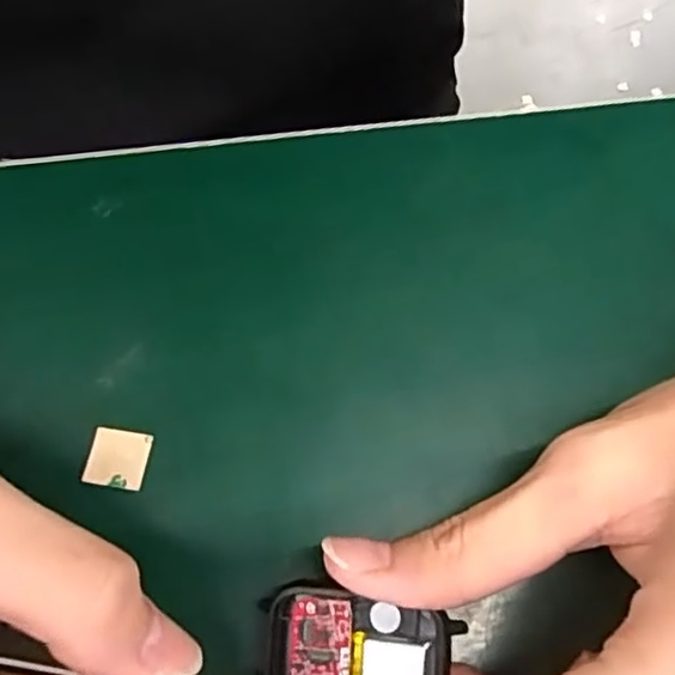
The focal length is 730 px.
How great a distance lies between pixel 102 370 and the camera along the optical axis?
210 mm

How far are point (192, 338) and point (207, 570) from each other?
2.60 inches

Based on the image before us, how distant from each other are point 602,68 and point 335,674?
4.093ft

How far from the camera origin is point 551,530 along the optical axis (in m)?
0.16

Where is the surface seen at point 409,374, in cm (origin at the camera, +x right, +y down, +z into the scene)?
(2.1, 1.1, 21.3)

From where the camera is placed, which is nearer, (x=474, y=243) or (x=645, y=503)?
(x=645, y=503)

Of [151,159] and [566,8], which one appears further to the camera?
[566,8]

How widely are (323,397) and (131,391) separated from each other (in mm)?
54

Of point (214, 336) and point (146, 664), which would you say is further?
point (214, 336)

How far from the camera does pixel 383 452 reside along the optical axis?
0.20 meters

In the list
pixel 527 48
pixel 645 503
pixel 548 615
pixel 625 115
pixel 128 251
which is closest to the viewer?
pixel 645 503

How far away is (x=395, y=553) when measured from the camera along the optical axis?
0.17m

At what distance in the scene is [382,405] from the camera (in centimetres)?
20.9

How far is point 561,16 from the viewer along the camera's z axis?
3.989ft

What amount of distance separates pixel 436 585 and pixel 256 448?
2.71 inches

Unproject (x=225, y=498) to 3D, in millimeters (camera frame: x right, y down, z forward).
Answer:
(-30, 44, 200)

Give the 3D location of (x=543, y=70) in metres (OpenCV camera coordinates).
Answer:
(0.341, -0.441, 1.194)

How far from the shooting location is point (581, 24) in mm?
1218

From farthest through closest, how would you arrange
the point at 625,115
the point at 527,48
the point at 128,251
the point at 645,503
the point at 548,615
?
the point at 527,48 → the point at 625,115 → the point at 128,251 → the point at 548,615 → the point at 645,503

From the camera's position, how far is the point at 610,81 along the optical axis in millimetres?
1201

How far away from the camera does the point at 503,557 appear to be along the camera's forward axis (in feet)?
0.52

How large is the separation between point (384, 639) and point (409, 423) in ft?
0.19

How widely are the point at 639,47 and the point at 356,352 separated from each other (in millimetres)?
1228
